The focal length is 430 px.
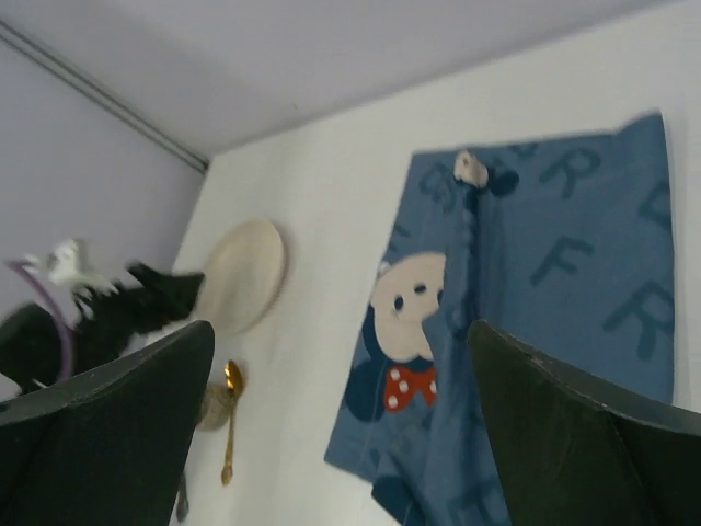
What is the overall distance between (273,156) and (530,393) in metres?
0.726

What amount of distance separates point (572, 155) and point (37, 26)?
0.828m

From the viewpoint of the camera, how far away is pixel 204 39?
661 millimetres

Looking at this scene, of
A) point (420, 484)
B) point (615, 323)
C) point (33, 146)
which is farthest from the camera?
point (33, 146)

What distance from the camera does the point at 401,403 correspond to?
1.473ft

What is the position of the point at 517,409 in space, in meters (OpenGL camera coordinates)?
(0.042, -0.036, -0.108)

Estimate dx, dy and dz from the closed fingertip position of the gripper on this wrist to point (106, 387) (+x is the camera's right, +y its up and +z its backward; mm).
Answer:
(-45, -4, 63)

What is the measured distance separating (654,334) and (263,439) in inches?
17.35

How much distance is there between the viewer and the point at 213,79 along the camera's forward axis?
74.4 cm

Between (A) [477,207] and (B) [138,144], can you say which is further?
(B) [138,144]

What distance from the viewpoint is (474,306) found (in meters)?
0.429

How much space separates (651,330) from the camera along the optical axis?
1.133ft

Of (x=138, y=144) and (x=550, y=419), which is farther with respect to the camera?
(x=138, y=144)

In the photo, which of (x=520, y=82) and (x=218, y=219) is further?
(x=218, y=219)

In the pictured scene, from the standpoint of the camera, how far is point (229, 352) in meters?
0.643

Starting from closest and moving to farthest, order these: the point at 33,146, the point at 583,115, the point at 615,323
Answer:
the point at 615,323, the point at 583,115, the point at 33,146

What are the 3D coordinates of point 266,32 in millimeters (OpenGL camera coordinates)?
(-123, 345, -627)

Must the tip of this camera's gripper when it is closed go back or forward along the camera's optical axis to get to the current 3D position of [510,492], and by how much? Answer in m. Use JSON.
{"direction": "back", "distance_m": 0.037}

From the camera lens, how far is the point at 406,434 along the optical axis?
17.03 inches

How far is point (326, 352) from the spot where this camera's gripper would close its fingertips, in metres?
0.395

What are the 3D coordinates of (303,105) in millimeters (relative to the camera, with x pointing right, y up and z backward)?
(-83, 288, -766)

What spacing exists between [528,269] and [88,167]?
80.7 centimetres

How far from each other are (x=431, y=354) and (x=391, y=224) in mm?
182

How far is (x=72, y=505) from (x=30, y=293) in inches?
32.75

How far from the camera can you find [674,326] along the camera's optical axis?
33.8 cm

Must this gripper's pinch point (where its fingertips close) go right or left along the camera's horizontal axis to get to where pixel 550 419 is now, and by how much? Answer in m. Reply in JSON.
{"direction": "right", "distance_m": 0.046}

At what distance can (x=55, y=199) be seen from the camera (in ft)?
2.525
